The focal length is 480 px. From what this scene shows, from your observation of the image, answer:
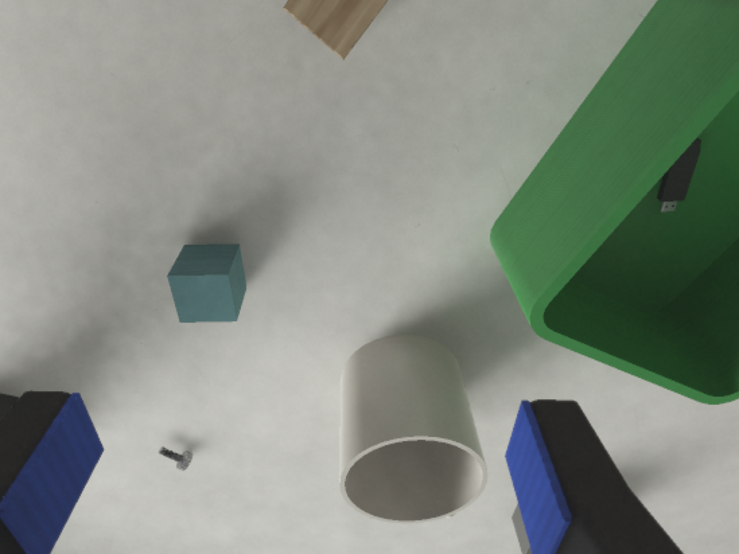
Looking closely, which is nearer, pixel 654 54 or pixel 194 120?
pixel 654 54

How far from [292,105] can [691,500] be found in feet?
1.649

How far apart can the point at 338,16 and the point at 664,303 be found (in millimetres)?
271

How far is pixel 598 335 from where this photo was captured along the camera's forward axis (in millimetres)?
254

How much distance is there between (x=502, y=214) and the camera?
0.276m

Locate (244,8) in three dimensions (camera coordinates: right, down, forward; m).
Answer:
(-0.057, -0.122, 0.212)

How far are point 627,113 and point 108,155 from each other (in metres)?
0.253

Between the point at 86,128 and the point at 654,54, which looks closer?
the point at 654,54

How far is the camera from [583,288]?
0.991 feet

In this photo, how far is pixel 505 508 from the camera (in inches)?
17.99

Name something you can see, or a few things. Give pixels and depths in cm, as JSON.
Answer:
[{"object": "mug", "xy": [407, 406], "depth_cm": 27.7}, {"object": "plug", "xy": [679, 178], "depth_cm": 26.1}, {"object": "bin", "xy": [697, 258], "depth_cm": 29.8}, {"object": "bolt", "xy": [178, 457], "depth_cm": 38.2}]

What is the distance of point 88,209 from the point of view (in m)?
0.265

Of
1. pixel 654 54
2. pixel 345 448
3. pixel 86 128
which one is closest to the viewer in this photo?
pixel 654 54

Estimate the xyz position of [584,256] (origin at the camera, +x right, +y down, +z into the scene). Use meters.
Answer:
(0.092, -0.009, 0.207)

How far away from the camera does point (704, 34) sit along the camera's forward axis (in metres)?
0.185

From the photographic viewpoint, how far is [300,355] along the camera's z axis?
335 mm

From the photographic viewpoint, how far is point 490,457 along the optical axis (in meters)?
0.411

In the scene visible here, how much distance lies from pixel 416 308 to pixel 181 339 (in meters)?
0.160
